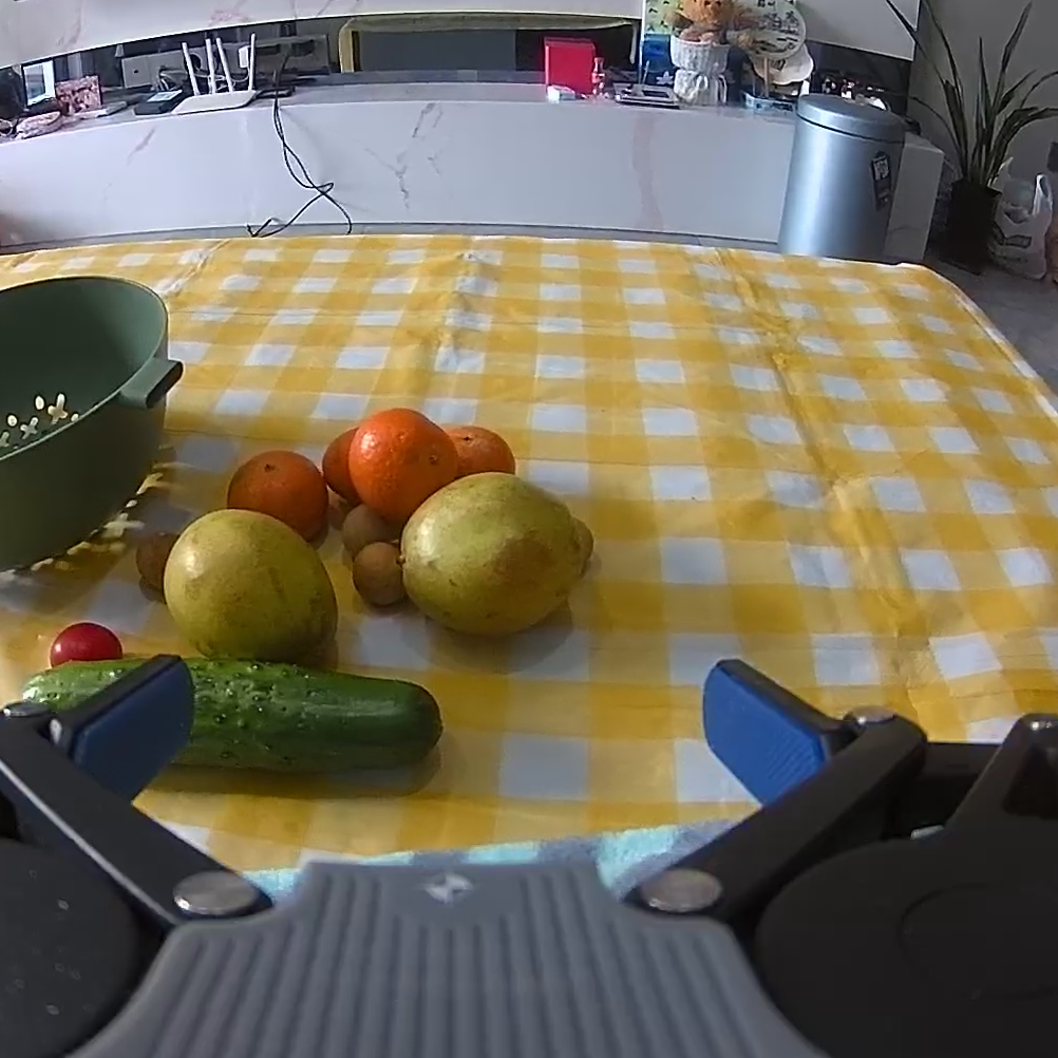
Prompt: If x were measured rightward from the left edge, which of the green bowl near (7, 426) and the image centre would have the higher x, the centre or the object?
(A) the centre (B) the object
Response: (A) the centre

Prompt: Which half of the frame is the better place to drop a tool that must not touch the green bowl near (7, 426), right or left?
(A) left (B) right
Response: (B) right

